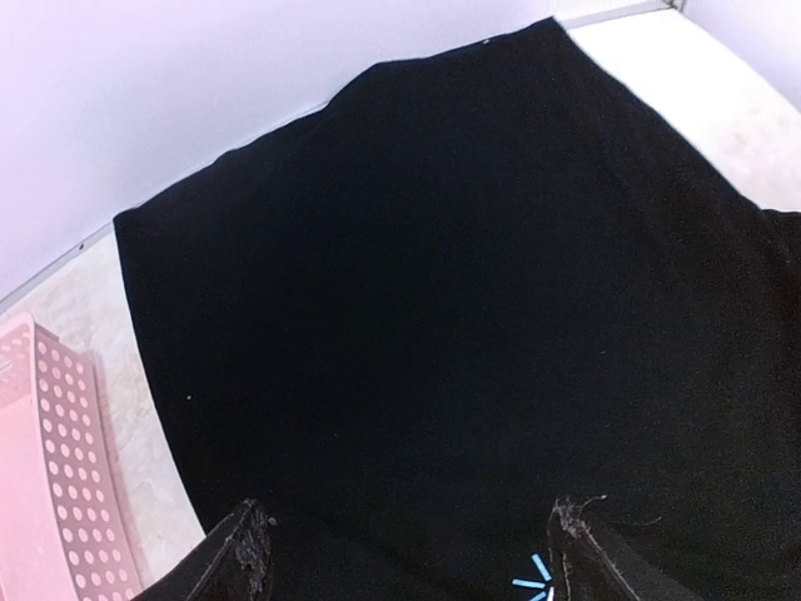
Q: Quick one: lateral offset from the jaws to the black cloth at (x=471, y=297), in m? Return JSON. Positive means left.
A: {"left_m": -0.048}
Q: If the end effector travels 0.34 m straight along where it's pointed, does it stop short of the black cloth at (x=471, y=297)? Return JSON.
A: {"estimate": false}
